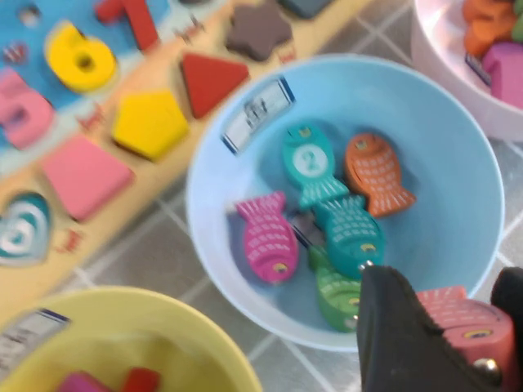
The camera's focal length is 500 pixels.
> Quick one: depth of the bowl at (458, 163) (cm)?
The bowl at (458, 163) has a depth from the camera of 21.3 cm.
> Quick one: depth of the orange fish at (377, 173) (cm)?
The orange fish at (377, 173) has a depth from the camera of 22.8 cm.
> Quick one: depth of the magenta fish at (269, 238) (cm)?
The magenta fish at (269, 238) has a depth from the camera of 21.9 cm.
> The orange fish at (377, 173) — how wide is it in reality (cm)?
The orange fish at (377, 173) is roughly 2.6 cm across.
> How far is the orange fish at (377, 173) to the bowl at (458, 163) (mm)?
The 3D distance between the orange fish at (377, 173) and the bowl at (458, 163) comes to 34 mm.
